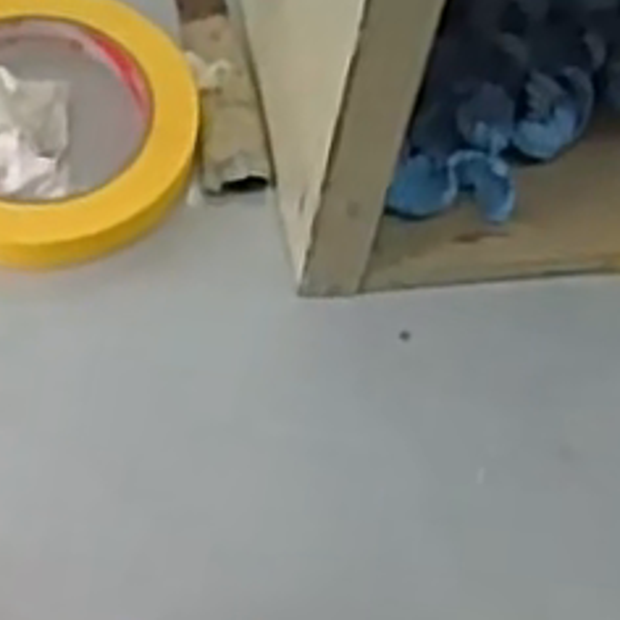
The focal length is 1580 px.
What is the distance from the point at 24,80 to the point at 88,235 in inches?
2.51

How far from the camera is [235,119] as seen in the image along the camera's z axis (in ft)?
1.749

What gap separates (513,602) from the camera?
0.464 m

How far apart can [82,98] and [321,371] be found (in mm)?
129

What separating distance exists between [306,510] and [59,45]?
0.191m

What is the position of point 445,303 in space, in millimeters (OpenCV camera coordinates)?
(43, -2, 509)

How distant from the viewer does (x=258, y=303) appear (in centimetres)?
50.5

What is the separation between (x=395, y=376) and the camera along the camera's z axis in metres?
0.495

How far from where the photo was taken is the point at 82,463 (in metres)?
0.471

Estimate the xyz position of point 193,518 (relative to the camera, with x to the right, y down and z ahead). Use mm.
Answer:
(-34, 61, 464)

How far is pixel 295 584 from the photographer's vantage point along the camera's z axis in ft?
1.488

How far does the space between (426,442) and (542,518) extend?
0.040 metres

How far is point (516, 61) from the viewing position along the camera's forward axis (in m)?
0.521

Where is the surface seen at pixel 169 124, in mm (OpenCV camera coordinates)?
(-47, -61, 520)

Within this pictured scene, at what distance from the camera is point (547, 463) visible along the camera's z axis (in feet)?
1.603

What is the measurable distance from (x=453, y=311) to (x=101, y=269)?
4.46 inches

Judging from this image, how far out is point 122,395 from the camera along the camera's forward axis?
48.4cm

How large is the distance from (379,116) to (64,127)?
14.0cm
